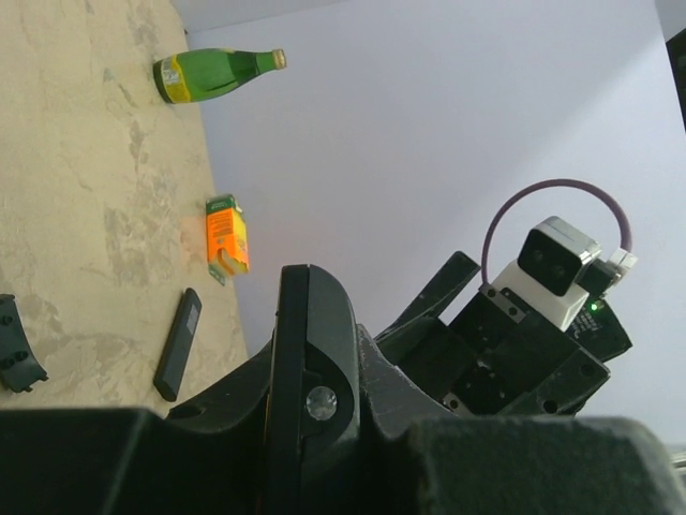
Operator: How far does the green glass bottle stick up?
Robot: Around 17.3 cm.
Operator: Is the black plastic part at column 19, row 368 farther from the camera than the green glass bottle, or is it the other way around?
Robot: The green glass bottle.
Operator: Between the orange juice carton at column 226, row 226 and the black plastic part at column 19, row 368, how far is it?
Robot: Around 44.7 cm.
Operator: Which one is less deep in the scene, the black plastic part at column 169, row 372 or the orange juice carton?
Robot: The black plastic part.
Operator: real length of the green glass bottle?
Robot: Around 18.7 cm.
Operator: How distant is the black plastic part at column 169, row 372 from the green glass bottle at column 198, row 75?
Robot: Around 41.2 cm.
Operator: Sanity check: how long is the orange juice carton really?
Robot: Around 13.8 cm.
